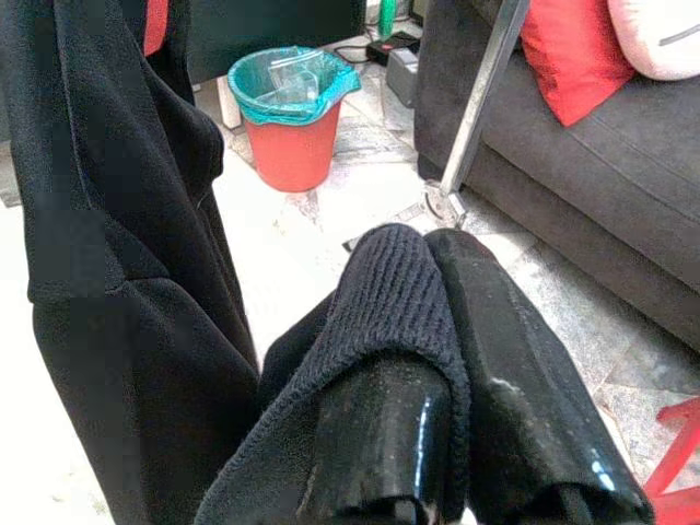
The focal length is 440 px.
viewer distance to the orange bin at pixel (292, 119)	86.5 cm
distance camera to point (103, 237)	12.6 cm
lens-to-point (561, 319) distance	89.7 cm
point (584, 125) range from camera	70.8 cm
point (6, 224) depth value	94.4 cm
real distance the orange bin at pixel (292, 119) to point (88, 287)	79.8 cm
